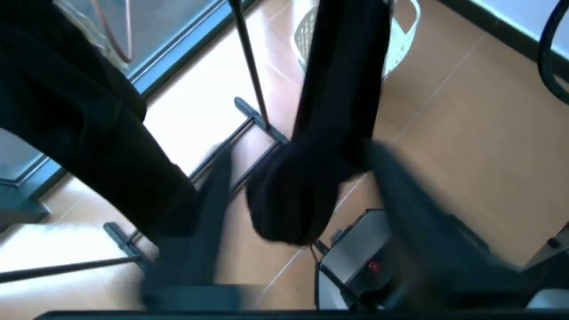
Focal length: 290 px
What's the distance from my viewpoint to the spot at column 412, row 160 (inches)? ~49.0 inches.
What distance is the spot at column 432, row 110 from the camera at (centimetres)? ~130.1 centimetres.
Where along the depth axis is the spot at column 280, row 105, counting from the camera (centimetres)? ~131.4 centimetres.
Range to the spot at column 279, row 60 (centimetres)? ~137.3 centimetres.
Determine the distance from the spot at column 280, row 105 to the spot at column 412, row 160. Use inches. ~24.6 inches.
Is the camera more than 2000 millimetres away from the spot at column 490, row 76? Nope.
